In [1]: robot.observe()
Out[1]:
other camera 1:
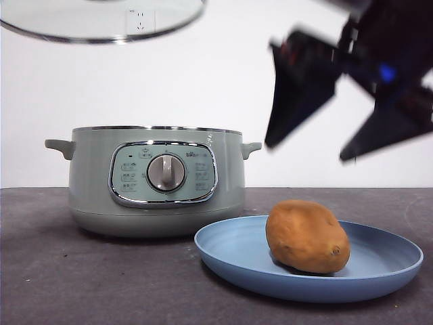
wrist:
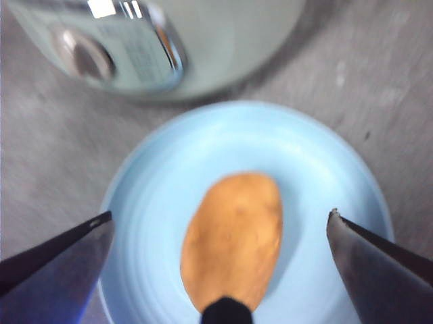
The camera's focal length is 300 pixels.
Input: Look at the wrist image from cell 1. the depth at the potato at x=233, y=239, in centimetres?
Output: 17.0
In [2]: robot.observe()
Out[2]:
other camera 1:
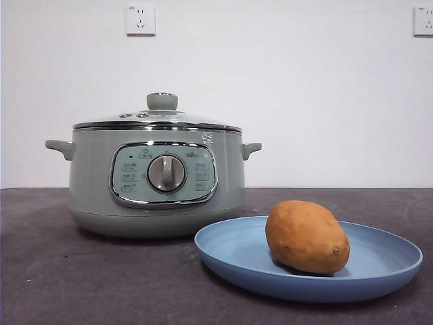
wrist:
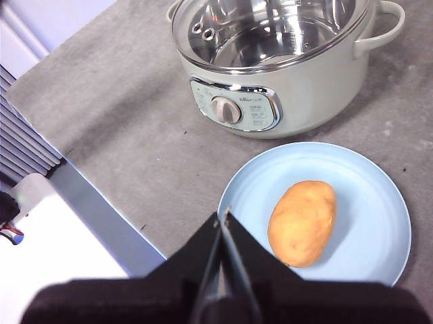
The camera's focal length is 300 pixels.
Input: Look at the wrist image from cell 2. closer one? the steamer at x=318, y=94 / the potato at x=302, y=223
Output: potato
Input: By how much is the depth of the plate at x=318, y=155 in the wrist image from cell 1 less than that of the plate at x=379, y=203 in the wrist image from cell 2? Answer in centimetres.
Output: 9.9
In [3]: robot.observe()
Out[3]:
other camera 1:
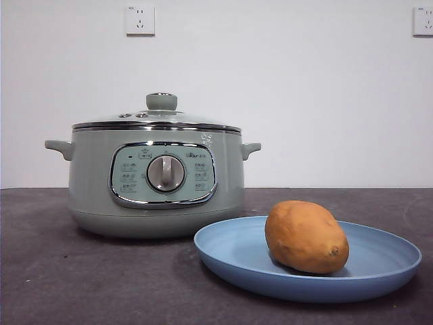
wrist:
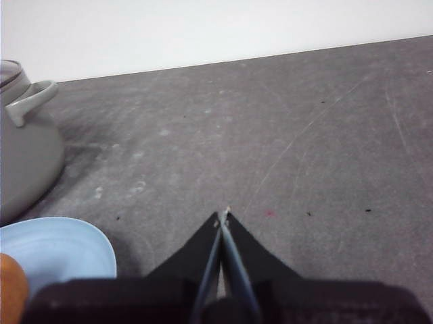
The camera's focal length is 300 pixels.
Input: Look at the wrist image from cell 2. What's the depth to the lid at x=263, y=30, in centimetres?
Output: 46.3
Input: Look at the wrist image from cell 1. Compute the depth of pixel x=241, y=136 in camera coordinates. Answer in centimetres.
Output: 25.3
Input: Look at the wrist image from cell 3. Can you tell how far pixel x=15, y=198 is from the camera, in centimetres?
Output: 31.8
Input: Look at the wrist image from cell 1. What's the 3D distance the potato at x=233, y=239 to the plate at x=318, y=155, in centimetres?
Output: 10.7
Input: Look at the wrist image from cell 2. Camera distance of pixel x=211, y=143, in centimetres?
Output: 45.4
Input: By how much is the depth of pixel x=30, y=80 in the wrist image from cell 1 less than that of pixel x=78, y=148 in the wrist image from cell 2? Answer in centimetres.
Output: 21.2
